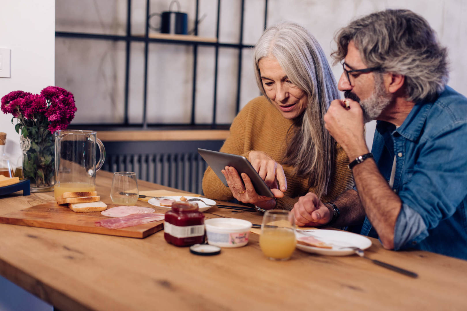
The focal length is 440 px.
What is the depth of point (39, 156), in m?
1.628
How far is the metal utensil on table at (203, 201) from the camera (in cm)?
150.0
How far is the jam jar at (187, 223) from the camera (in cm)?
104.7
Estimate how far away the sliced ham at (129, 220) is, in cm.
120.2
